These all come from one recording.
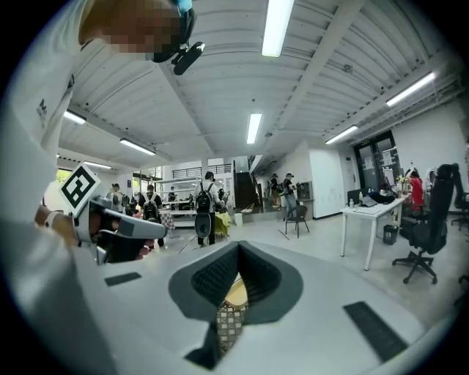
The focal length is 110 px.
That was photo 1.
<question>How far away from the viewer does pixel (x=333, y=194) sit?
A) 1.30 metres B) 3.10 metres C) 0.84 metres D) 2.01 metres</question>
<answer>B) 3.10 metres</answer>
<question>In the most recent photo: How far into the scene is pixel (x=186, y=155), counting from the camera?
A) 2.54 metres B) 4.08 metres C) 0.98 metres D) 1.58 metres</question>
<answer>B) 4.08 metres</answer>
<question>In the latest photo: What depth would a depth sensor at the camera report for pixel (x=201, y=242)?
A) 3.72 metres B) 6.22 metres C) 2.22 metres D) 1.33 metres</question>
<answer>C) 2.22 metres</answer>
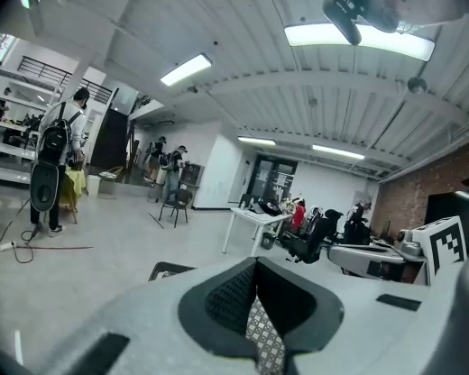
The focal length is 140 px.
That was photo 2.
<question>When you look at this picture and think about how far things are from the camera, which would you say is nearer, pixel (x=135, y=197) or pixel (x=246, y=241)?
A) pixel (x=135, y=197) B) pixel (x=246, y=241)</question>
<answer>B) pixel (x=246, y=241)</answer>
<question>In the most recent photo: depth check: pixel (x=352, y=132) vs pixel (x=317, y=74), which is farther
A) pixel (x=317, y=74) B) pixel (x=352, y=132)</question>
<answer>B) pixel (x=352, y=132)</answer>
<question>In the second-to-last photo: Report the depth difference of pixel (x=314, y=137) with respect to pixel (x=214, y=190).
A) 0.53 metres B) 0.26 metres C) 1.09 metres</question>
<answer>C) 1.09 metres</answer>
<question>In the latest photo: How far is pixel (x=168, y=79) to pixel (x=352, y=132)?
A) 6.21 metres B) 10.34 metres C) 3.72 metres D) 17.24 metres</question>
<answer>C) 3.72 metres</answer>
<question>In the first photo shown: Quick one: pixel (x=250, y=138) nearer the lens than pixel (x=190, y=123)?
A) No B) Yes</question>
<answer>A) No</answer>
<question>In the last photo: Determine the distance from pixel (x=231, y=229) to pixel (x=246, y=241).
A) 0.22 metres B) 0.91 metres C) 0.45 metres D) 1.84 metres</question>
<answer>B) 0.91 metres</answer>
